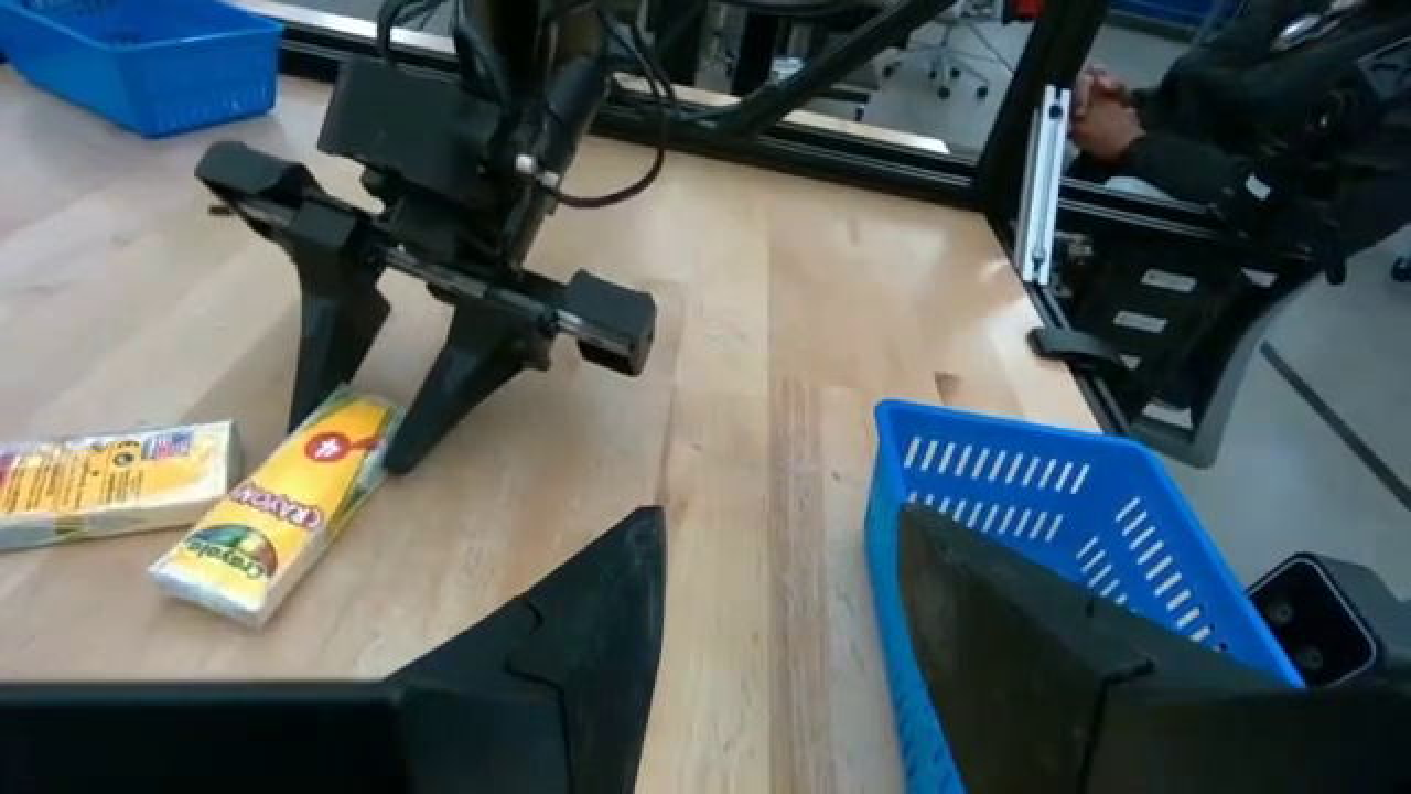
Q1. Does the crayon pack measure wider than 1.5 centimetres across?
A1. yes

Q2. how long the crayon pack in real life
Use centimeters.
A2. ~9 centimetres

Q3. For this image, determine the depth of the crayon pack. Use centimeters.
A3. ~23 centimetres

